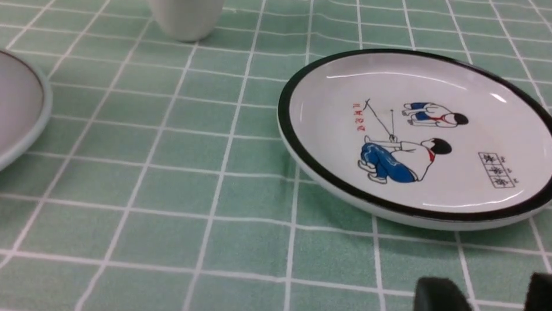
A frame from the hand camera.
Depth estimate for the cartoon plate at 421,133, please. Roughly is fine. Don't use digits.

thirty-seven centimetres

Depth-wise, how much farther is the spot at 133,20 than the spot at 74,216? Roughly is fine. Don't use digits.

nineteen centimetres

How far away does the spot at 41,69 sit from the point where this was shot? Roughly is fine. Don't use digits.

forty-two centimetres

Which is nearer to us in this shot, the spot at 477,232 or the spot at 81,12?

the spot at 477,232

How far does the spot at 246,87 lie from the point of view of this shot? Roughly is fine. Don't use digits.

forty-one centimetres

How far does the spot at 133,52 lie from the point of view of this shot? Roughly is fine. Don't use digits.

forty-four centimetres

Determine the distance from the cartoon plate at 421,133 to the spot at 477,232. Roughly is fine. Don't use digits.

nine centimetres

